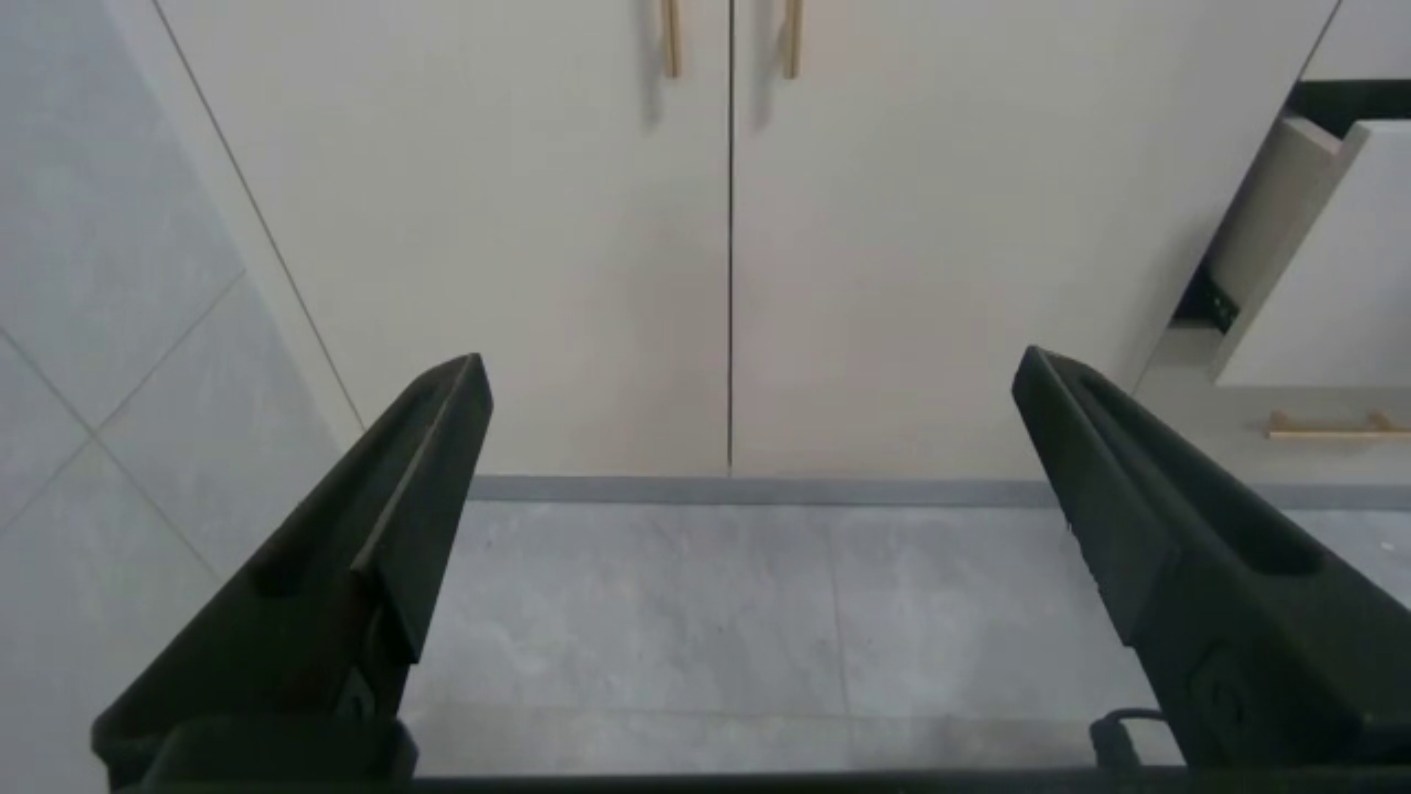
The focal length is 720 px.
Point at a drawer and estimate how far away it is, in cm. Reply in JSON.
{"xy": [1310, 250], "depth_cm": 48.8}
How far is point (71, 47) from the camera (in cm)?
46.9
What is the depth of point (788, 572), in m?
0.844
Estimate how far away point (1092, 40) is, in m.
0.486
